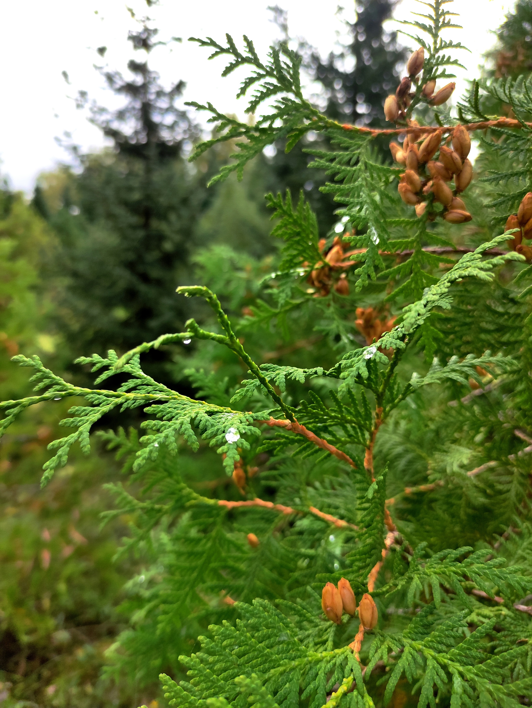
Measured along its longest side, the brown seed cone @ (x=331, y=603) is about 1 centimetre.
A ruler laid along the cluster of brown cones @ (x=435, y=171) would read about 3 centimetres.
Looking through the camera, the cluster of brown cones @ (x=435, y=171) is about 14 centimetres away.
